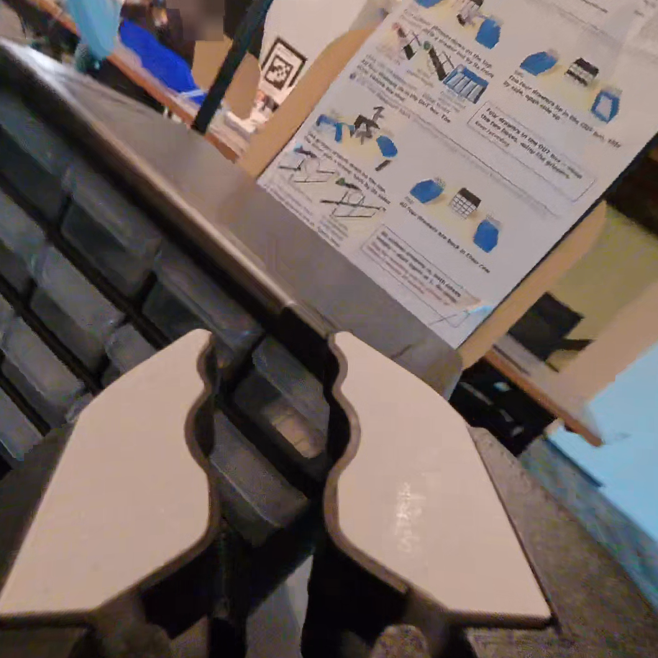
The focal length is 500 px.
Q: Let me know the depth of point (623, 392).
A: 430.5 cm
B: 828.2 cm
C: 223.8 cm
A: A
Q: how far away is point (172, 98) from the camera in this shot
A: 1295.2 cm
B: 366.5 cm
C: 689.0 cm
D: 194.9 cm
A: D
Q: Which is closest to the camera between point (487, 12) and point (416, 437)?
A: point (416, 437)
B: point (487, 12)
A: A
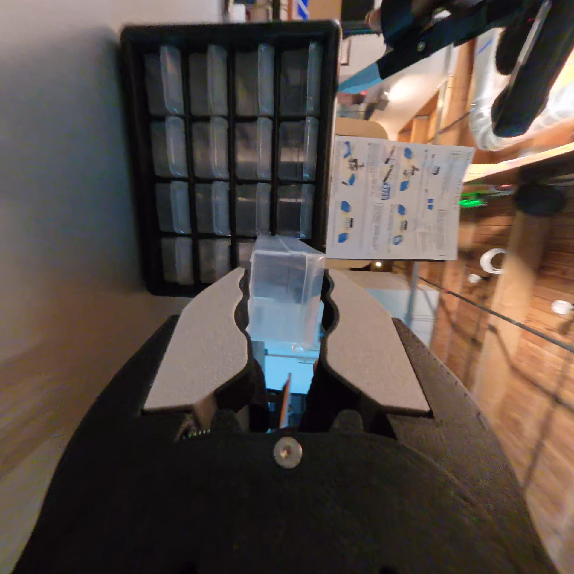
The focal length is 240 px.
Q: Let me know the depth of point (460, 49).
A: 375.6 cm
B: 785.7 cm
C: 1643.5 cm
D: 3437.8 cm
A: A
Q: how far away is point (468, 131) from the camera in this shot
A: 360.9 cm
B: 657.4 cm
A: A
Q: Which is closest to the camera between point (404, 166) and point (377, 530)?
A: point (404, 166)
B: point (377, 530)
A: B
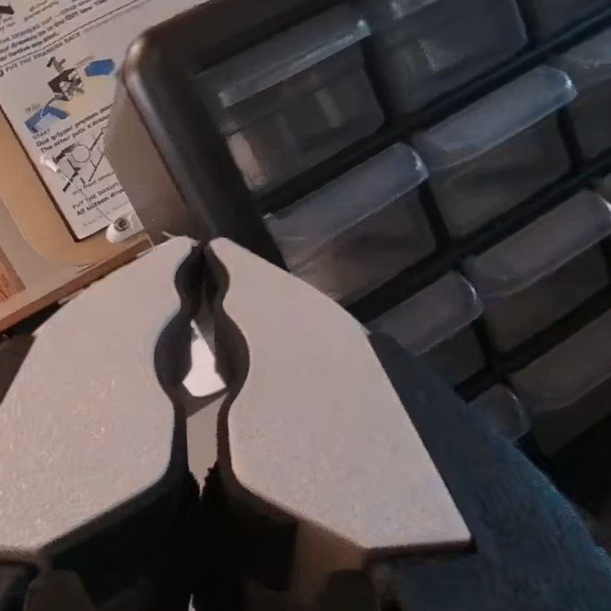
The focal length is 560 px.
Q: Let me know the depth of point (308, 399).
A: 12.6 cm
B: 8.4 cm
A: B
Q: how far away is point (307, 434) from the camera in this shot
A: 7.9 cm
B: 4.0 cm
A: A
Q: Which is closest to the camera between point (579, 219) and point (10, 195)?
A: point (579, 219)
B: point (10, 195)
A: A
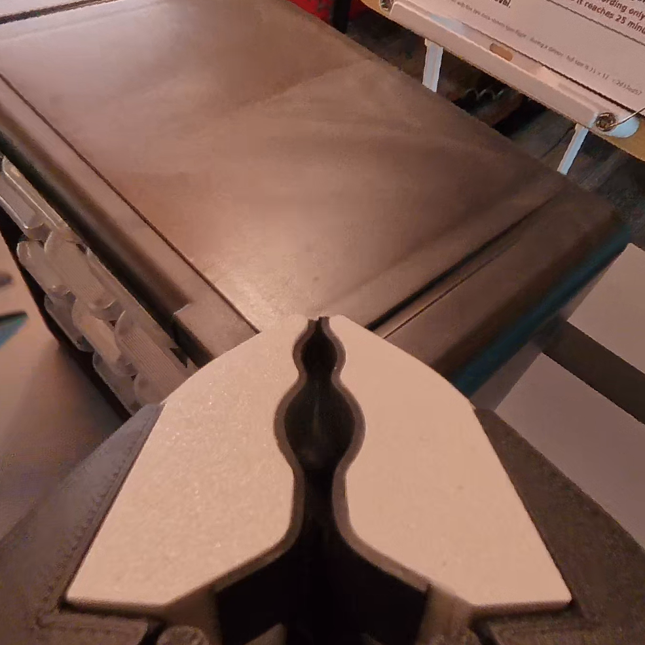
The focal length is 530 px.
Q: Let me know the depth of point (320, 438).
A: 13.3 cm
B: 28.5 cm
A: A
Q: how far away is point (505, 404) from the camera in this shot
A: 18.7 cm
B: 39.8 cm
A: B
Q: Which is closest to the camera between point (596, 33) and point (192, 276)?
A: point (192, 276)
B: point (596, 33)
A: A
